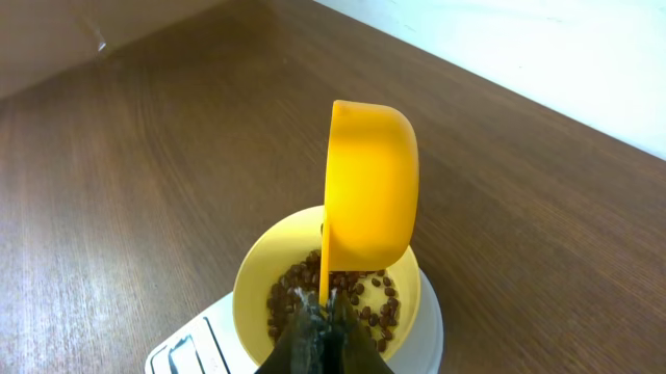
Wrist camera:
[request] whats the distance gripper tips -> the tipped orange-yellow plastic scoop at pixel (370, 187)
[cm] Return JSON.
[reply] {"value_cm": 4}
